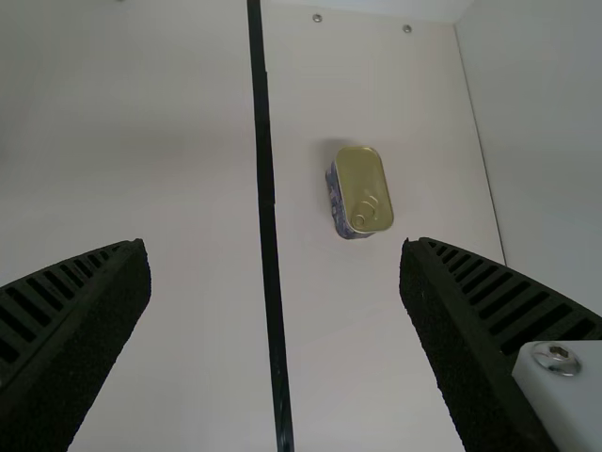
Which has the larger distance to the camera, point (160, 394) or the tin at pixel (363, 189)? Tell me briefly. The tin at pixel (363, 189) is deeper.
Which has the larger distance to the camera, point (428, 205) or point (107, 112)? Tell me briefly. Point (428, 205) is deeper.
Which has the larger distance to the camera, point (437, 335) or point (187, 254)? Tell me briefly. Point (187, 254) is deeper.
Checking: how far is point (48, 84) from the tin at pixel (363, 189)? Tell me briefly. It's about 370 mm.
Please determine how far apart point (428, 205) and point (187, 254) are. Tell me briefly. They're about 303 mm apart.
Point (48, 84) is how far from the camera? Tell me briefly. Close to 407 mm.
